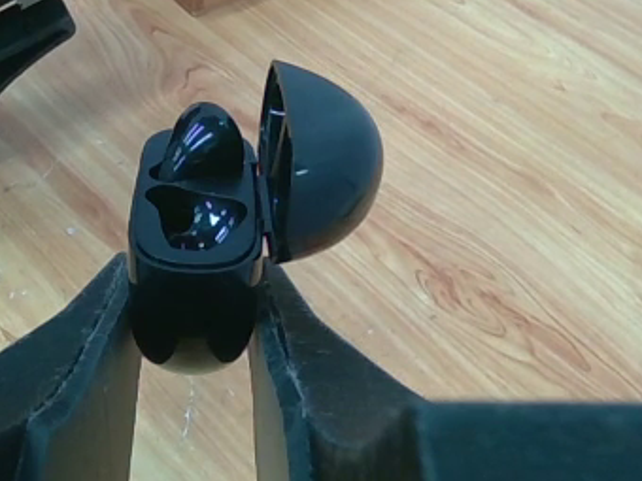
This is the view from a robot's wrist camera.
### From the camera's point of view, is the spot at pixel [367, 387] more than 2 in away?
Yep

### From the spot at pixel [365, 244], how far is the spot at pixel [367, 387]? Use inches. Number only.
10.6

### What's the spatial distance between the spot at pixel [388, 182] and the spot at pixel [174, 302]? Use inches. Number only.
11.2

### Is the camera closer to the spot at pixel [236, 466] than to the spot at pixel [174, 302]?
Nope

